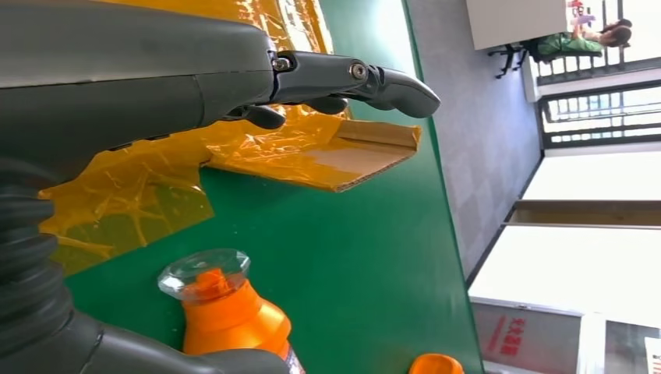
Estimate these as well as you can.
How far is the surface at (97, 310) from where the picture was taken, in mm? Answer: Somewhere near 213 mm.
